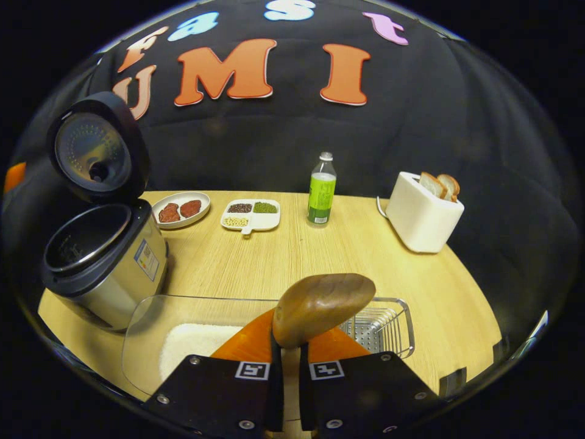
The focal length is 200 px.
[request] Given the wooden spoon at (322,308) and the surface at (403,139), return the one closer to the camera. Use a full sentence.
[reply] Depth-wise, of the wooden spoon at (322,308) and the surface at (403,139), the nearer is the wooden spoon at (322,308).
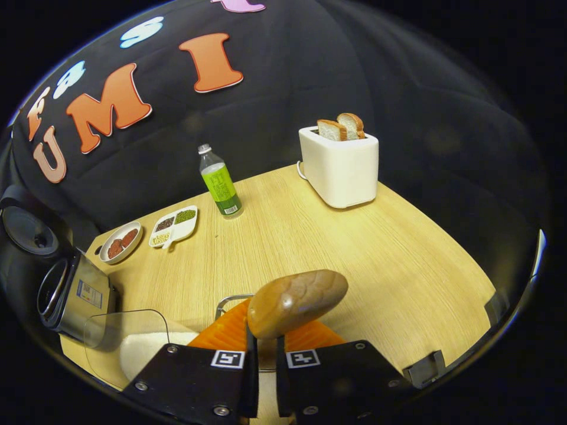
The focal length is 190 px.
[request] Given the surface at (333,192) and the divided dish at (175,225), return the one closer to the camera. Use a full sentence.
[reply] Depth-wise, of the surface at (333,192) and the divided dish at (175,225), the nearer is the surface at (333,192).
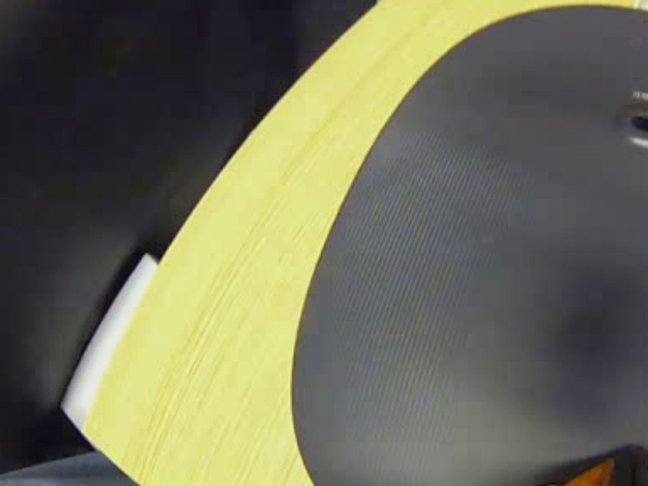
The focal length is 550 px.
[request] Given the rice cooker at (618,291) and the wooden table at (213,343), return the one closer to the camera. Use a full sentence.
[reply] Depth-wise, of the rice cooker at (618,291) and the wooden table at (213,343), the nearer is the rice cooker.
